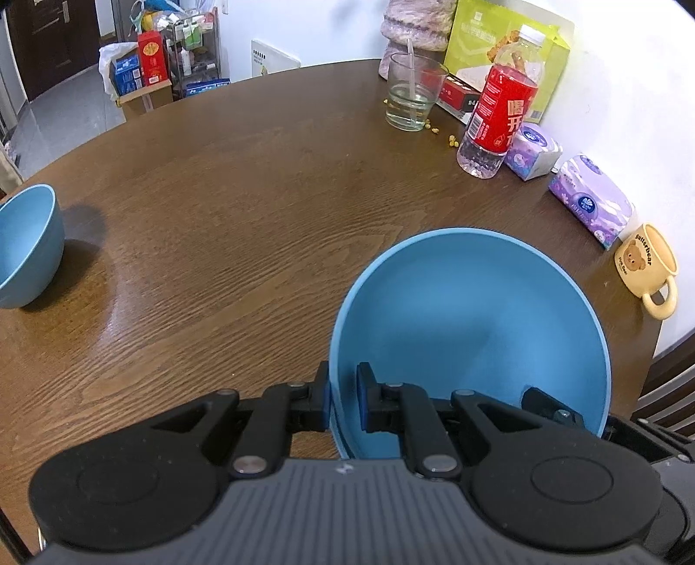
Give the 3D distance separating the brown wooden table @ <243, 209> and the large blue bowl @ <468, 321>. -> about 0.257 m
Give the 3D distance separating the point at <595, 221> and the point at <173, 97>. -> about 2.000 m
Give the 3D distance separating the point at <403, 101> and the point at <285, 31>. -> about 0.887 m
Give the 3D distance separating the point at <107, 288> and the point at <580, 212>. -> about 0.624 m
So is the large blue bowl @ <468, 321> further from the camera than 0.1 m, would you say? -> yes
Give the depth of the brown wooden table @ <243, 209> relative to the camera. -> about 0.332 m
Give me the depth of the point at <595, 221>. -> about 0.378 m
